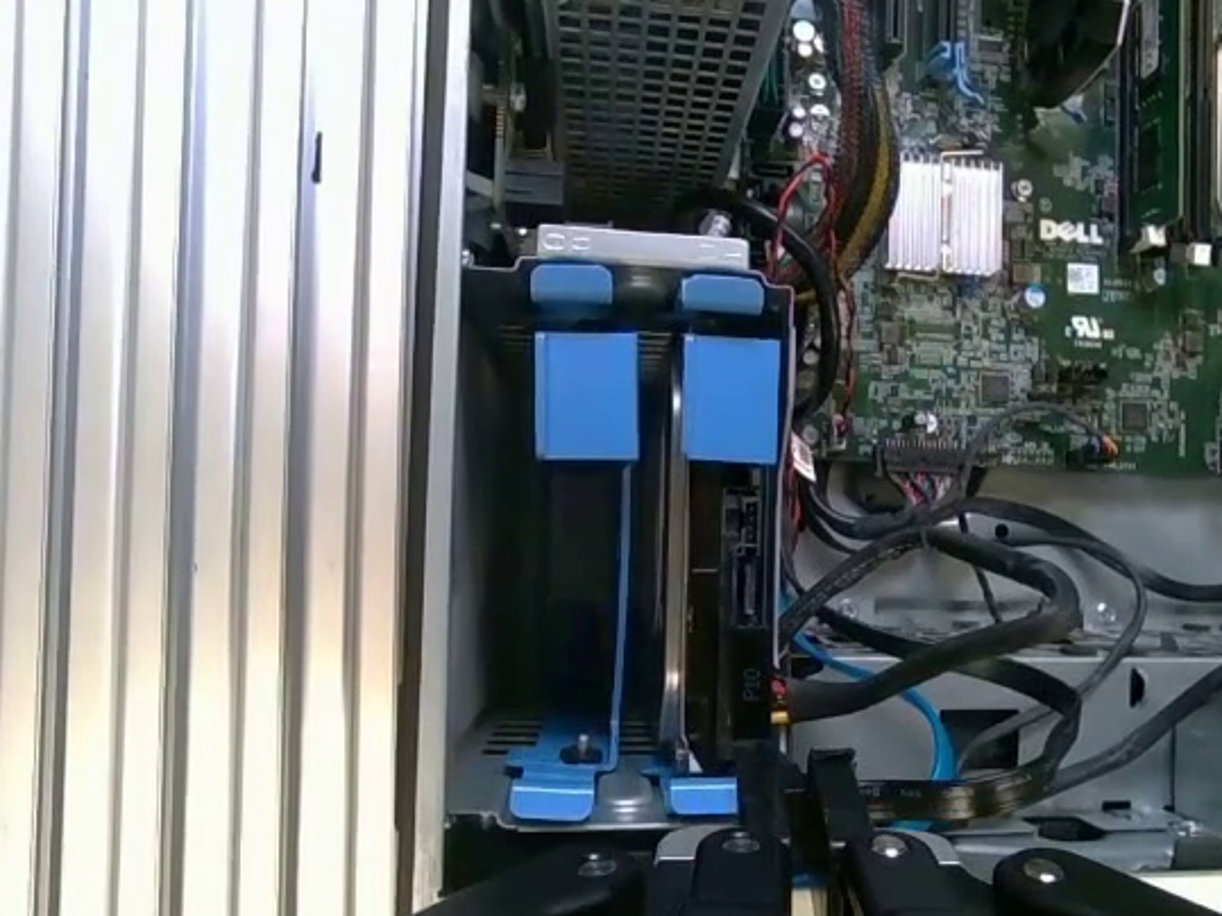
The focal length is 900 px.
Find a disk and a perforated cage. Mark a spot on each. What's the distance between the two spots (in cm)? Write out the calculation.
Disk: pixel (737, 577), depth ≈ 19.3 cm
Perforated cage: pixel (667, 55), depth ≈ 20.9 cm
Difference across the image ≈ 12.2 cm
Depth difference = 20.9 - 19.3 = 1.6 cm
Total distance = √(difference across the image² + depth difference²) = √(12.2² + 1.6²) = 12.3 cm
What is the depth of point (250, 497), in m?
0.318
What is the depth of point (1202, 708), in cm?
24.9
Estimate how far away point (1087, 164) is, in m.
0.347
